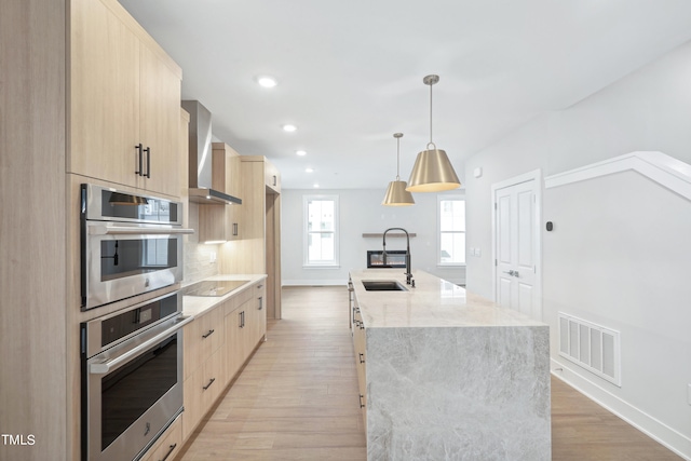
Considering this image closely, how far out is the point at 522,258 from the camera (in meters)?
3.61

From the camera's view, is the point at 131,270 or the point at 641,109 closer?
the point at 131,270

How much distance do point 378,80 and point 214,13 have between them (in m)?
1.25

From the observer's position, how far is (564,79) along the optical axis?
2467mm

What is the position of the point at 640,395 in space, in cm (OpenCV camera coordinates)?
(212, 119, 221)

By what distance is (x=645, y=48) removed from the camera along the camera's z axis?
2057mm

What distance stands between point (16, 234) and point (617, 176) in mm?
3574

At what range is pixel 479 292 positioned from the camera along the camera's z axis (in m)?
4.61

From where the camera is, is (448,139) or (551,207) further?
(448,139)

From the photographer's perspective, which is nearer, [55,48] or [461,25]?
[55,48]

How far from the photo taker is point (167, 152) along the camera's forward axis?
169 cm

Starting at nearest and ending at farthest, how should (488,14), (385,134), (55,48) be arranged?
(55,48) < (488,14) < (385,134)

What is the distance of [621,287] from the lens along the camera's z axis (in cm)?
237

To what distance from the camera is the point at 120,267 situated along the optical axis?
51.9 inches

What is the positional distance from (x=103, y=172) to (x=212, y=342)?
1507mm

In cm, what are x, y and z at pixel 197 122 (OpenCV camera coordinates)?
(-133, -97, 276)

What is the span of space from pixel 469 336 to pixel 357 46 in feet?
6.22

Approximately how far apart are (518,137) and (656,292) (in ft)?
7.14

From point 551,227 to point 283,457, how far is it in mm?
3094

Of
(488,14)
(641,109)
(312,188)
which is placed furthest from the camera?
(312,188)

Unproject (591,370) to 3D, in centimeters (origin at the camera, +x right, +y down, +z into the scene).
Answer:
(210, 120, 263)

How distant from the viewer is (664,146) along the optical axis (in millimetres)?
2203

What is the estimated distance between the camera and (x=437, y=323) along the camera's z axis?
5.35ft
